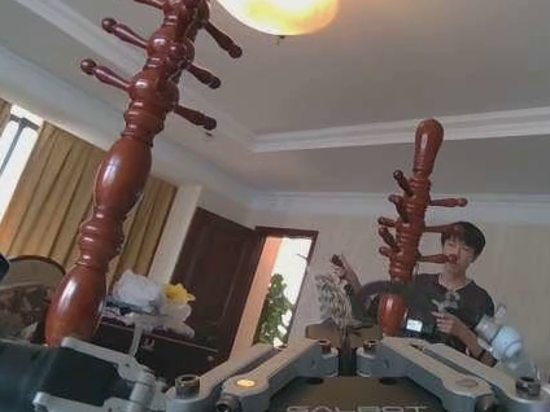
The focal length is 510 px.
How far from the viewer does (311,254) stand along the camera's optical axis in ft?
16.61

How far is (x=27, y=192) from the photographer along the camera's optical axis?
16.259ft

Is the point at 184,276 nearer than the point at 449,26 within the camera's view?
No

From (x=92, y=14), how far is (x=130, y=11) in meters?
0.35

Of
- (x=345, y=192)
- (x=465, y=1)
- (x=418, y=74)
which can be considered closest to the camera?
(x=465, y=1)

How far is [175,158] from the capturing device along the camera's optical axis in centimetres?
515.9

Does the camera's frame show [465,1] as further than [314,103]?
No

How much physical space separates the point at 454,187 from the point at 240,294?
8.664 ft

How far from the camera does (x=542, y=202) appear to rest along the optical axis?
3660mm

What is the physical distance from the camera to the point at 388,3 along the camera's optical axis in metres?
2.42

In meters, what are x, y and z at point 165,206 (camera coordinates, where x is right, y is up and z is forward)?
(-1.178, -0.010, 5.629)

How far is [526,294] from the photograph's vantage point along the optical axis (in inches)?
137.45

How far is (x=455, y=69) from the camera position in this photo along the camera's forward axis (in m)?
2.73

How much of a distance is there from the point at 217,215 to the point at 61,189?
59.93 inches

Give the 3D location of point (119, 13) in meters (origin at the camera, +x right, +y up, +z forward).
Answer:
(-0.970, 1.215, 3.295)

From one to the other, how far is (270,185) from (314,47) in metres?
2.62

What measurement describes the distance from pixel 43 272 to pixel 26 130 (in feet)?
4.70

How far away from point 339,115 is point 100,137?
2294mm

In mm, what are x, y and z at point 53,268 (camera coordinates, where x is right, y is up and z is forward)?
(-1947, -560, 4630)

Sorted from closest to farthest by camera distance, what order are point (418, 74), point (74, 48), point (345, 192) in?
point (418, 74), point (74, 48), point (345, 192)

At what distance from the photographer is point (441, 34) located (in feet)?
8.21

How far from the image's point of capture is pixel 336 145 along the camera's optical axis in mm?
3899

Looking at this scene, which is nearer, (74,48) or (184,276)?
(74,48)
